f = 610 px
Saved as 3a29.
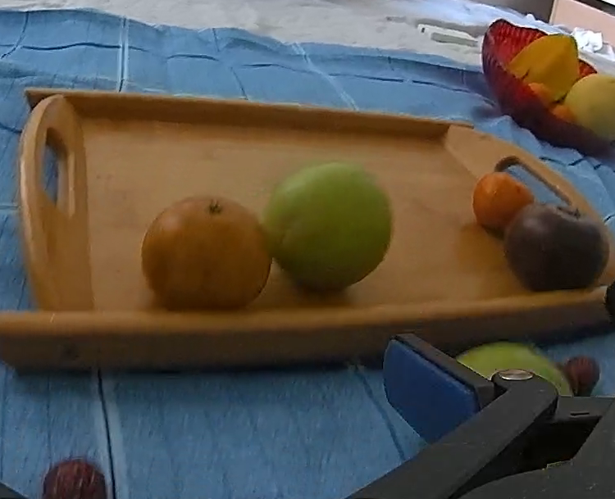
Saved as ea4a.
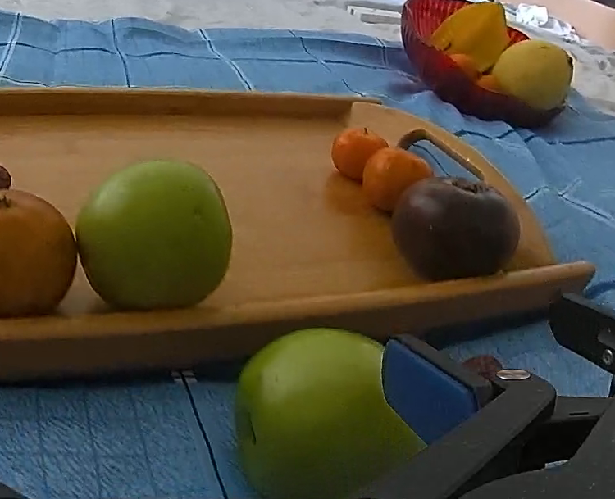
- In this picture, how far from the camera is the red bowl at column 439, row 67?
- around 23.8 in
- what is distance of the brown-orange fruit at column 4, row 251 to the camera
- around 7.5 in
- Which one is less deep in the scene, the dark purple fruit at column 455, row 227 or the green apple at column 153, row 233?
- the green apple
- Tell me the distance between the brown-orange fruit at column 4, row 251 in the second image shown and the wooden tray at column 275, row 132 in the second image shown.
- around 10.5 in
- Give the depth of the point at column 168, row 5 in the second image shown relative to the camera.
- around 32.3 in
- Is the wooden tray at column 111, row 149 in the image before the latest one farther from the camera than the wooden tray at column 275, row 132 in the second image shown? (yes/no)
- no
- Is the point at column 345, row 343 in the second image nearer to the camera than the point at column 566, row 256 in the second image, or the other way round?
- the point at column 345, row 343 in the second image
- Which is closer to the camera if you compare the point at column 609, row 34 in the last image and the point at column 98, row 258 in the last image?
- the point at column 98, row 258 in the last image
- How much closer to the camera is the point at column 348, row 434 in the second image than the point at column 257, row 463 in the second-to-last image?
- 1.8 in
